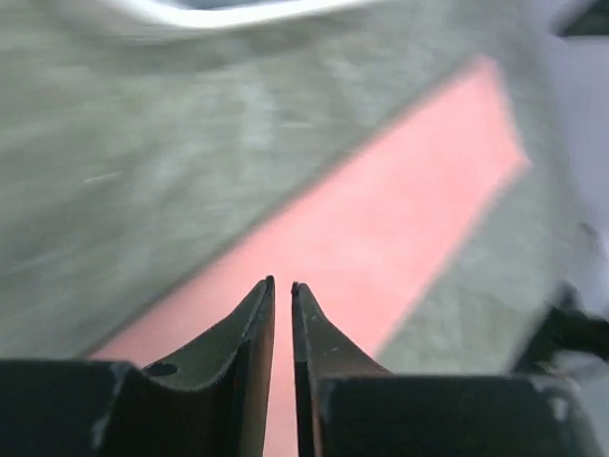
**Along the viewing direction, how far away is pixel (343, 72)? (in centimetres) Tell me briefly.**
Roughly 44.0 cm from the viewpoint.

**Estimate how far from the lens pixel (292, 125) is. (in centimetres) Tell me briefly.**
38.9 cm from the camera.

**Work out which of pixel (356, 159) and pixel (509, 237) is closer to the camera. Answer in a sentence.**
Pixel (356, 159) is nearer.

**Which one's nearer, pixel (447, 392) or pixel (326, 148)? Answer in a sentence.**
Pixel (447, 392) sits closer.

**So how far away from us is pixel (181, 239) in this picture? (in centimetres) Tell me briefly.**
About 31.0 cm.

